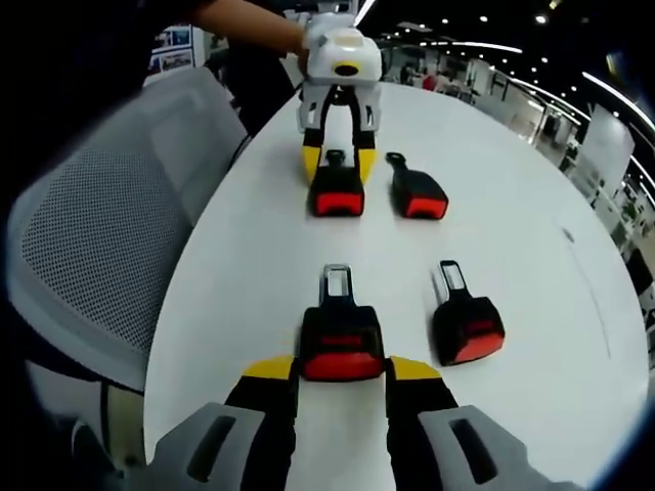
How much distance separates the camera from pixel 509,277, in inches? 7.1 in
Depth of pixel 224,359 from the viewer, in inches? 5.1 in
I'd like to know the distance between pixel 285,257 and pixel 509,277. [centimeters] 23.6 cm
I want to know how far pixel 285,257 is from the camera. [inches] 7.4 in
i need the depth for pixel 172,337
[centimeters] 13.4 cm
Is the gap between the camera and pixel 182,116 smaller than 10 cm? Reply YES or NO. NO
